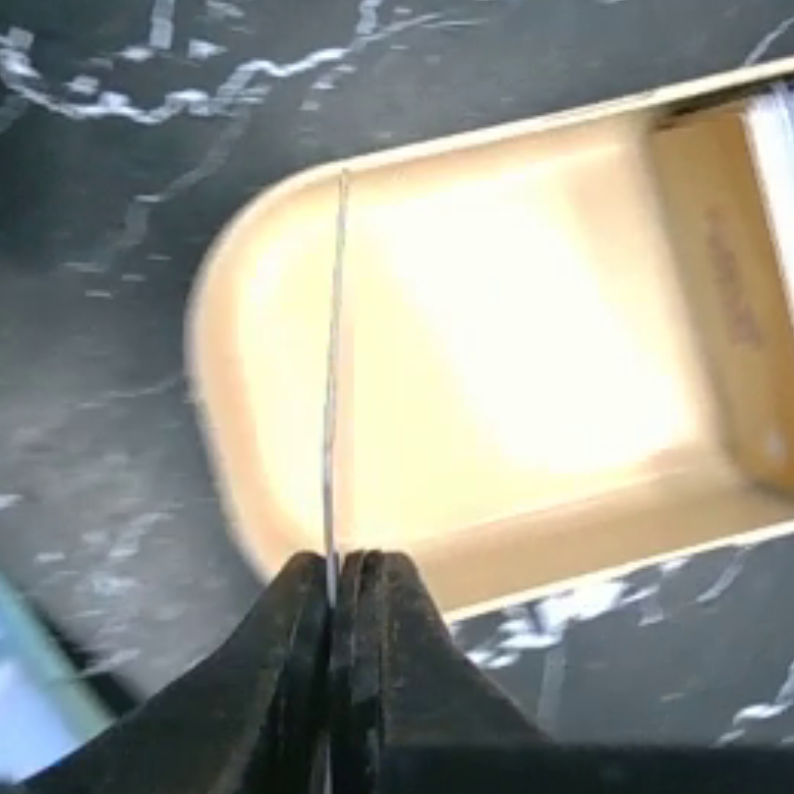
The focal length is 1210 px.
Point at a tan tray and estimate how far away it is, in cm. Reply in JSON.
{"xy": [529, 422], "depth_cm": 30.1}
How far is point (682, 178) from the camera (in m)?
0.28
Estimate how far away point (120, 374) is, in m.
0.29
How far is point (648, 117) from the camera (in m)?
0.29
